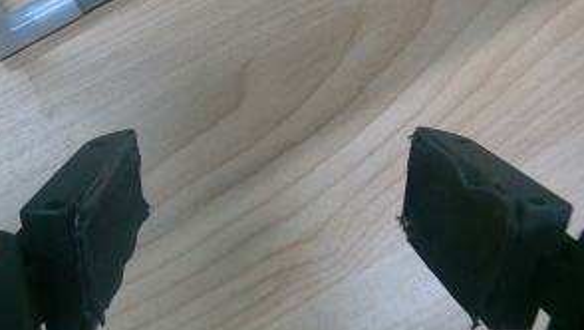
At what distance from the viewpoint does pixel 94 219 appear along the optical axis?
7.5cm

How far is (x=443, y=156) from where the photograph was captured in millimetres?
97

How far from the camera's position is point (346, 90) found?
6.47 inches

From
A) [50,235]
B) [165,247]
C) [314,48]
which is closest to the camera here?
[50,235]

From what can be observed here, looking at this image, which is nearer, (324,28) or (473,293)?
(473,293)

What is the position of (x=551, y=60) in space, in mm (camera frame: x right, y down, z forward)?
(100, -40, 178)

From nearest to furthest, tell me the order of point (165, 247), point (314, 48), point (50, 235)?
point (50, 235) → point (165, 247) → point (314, 48)

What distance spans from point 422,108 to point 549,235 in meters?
0.097

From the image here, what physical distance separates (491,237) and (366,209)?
0.077 meters

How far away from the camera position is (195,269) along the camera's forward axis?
14.5cm

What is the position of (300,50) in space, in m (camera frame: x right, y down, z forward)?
(0.003, -0.043, 0.165)

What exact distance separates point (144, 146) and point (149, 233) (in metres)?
0.031

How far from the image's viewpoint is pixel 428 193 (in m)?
0.102

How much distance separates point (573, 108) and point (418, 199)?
0.108 meters

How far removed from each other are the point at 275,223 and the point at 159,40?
0.080 m

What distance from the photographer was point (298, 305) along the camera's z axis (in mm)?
148

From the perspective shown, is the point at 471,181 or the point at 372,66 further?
the point at 372,66

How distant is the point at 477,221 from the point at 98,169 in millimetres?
74

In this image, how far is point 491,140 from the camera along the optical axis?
16.9 centimetres

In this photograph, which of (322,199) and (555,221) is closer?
(555,221)

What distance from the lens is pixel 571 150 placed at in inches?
6.79

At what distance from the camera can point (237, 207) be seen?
0.151 metres

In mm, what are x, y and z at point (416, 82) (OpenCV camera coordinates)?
(46, -31, 169)
